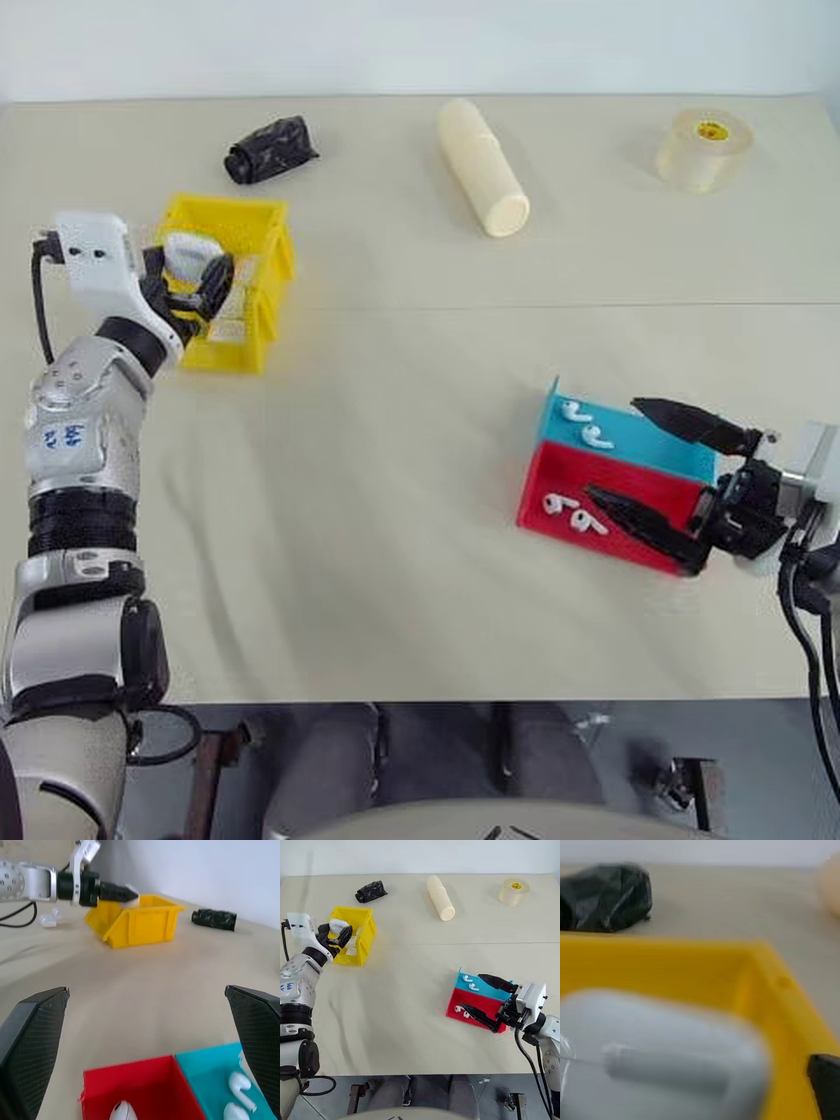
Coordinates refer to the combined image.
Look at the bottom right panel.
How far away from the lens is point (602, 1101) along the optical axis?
0.278ft

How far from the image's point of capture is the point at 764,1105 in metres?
0.093

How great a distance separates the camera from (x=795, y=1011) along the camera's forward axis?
0.170m

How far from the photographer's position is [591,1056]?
86mm

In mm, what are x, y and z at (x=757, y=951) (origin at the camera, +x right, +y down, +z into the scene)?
(23, -11, 208)

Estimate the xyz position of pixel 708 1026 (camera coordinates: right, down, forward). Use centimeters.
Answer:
(0.1, 0.9, 9.4)

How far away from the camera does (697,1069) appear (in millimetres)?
87

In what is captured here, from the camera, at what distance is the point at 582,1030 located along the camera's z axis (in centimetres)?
8.9

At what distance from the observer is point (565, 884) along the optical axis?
371 mm

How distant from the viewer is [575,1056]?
8.7 cm

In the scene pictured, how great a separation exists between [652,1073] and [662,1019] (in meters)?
0.012
